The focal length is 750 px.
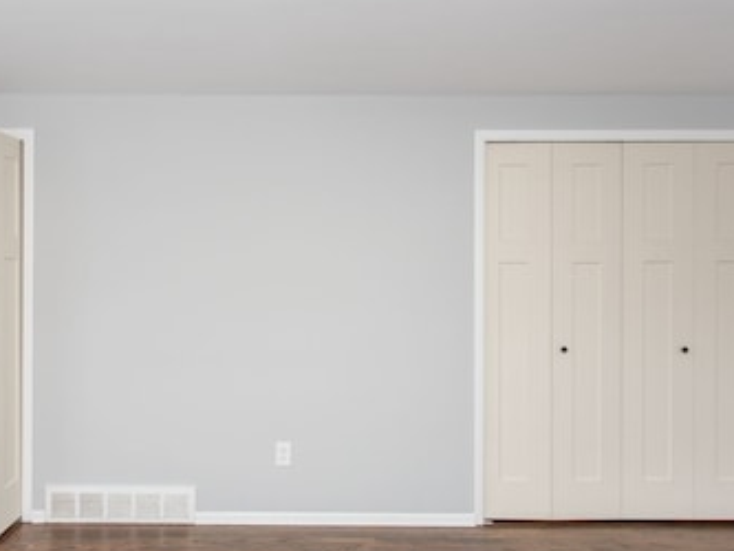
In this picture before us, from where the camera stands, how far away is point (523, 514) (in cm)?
413

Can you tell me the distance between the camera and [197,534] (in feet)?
12.2

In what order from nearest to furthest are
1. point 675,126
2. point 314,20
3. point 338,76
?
point 314,20
point 338,76
point 675,126

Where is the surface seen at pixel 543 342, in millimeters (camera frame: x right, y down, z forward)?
(911, 357, 4155)

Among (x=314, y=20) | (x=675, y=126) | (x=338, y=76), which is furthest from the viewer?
(x=675, y=126)

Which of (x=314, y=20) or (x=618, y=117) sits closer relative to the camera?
(x=314, y=20)

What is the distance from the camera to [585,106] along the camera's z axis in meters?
4.17

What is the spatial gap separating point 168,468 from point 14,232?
4.86 feet

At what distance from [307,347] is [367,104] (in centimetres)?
132

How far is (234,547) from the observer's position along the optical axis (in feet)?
11.6

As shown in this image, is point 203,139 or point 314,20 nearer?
point 314,20

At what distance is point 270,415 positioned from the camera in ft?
12.9

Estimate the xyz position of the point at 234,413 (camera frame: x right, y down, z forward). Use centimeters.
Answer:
(-71, 73, 391)

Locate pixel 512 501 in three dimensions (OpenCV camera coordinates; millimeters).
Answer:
(748, 1197, 4125)

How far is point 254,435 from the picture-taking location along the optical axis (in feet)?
12.9

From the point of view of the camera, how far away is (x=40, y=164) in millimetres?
3755

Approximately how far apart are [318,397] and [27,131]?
2.10m

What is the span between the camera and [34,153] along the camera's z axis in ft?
12.3

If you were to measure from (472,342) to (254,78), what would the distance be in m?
1.78

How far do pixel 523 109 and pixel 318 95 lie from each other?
1.09 m

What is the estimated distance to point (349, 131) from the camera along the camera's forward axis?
13.1 ft

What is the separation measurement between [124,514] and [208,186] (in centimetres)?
179
